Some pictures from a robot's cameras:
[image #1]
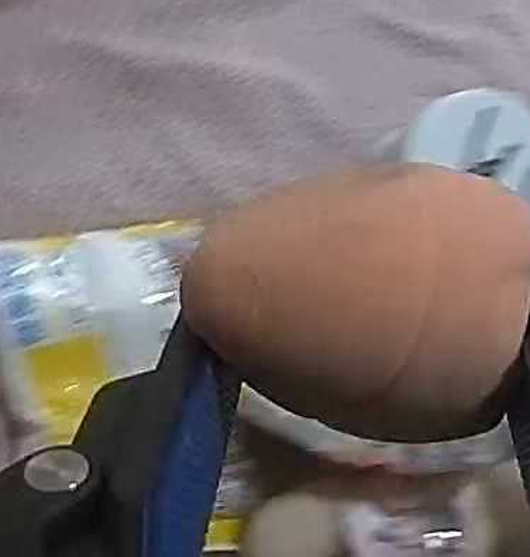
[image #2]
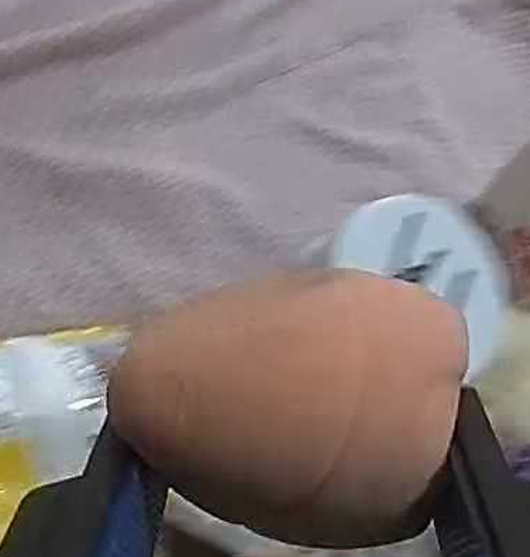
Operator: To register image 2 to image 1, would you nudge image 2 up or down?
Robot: up
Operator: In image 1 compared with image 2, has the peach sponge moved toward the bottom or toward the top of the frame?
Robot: toward the top
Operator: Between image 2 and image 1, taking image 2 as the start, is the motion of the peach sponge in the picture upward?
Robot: yes
